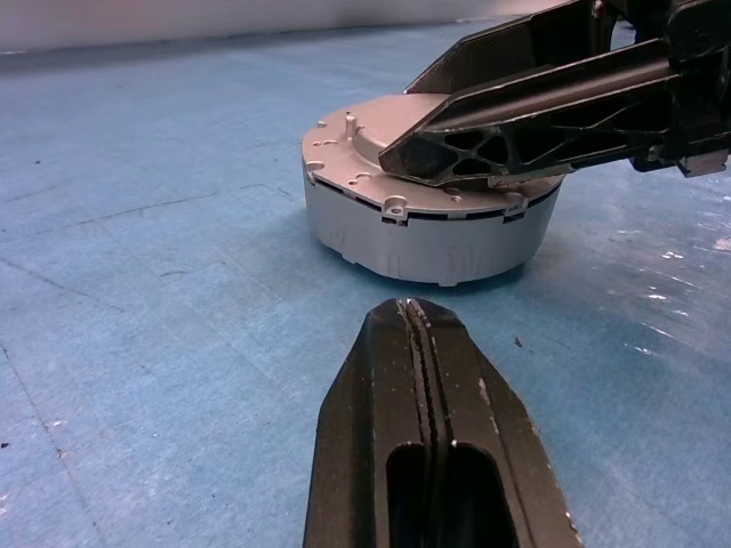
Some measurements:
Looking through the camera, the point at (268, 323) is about 0.14 meters away.
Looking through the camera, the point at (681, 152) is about 0.11 meters away.
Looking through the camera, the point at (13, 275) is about 0.16 meters away.
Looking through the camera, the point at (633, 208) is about 0.22 meters away.
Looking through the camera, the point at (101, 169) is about 0.23 meters away.
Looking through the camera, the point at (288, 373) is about 0.13 meters away.
